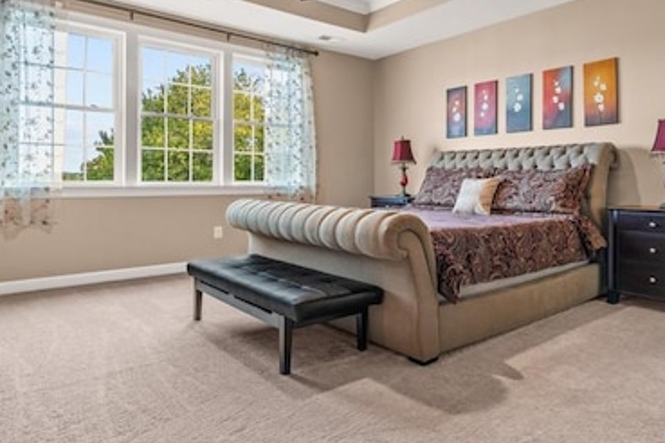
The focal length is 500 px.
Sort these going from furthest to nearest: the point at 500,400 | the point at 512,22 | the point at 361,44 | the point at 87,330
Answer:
1. the point at 361,44
2. the point at 512,22
3. the point at 87,330
4. the point at 500,400

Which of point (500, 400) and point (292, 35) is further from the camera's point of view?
point (292, 35)

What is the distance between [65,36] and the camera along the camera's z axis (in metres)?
4.67

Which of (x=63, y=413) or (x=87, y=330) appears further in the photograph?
(x=87, y=330)

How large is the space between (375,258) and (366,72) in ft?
14.2

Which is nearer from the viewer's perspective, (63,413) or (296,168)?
(63,413)

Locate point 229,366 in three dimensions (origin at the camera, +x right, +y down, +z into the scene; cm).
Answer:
(-50, 73, 271)

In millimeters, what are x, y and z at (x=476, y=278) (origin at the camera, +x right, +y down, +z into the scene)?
(838, 319, 2804)

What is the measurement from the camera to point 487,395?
7.32 ft

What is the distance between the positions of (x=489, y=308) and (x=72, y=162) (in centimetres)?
390

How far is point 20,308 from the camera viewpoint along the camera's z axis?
13.1ft

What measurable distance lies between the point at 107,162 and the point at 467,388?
4.00m

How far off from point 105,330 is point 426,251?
215 centimetres

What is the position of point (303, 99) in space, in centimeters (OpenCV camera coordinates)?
(-30, -144, 585)

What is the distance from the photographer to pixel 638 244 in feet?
11.2

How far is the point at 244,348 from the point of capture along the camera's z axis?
117 inches

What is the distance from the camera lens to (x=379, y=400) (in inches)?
88.3

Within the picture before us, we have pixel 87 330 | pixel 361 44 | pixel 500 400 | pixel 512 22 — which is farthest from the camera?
pixel 361 44

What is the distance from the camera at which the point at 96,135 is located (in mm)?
4879

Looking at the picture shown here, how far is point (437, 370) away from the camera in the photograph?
8.30ft

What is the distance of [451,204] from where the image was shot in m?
4.64

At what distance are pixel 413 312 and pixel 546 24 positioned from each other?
3.37 metres

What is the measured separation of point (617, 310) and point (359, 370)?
211 centimetres
